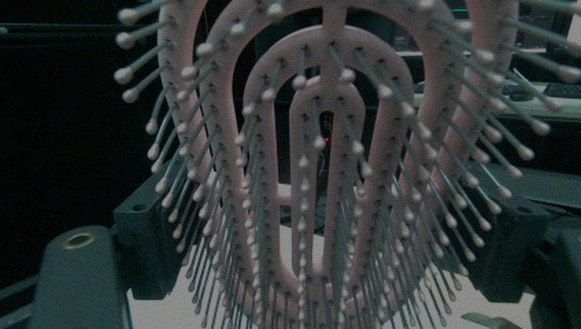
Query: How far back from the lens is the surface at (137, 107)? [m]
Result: 1.187 metres
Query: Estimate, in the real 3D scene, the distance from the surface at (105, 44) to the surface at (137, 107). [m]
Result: 0.262 metres
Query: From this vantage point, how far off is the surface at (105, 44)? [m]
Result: 0.992 metres
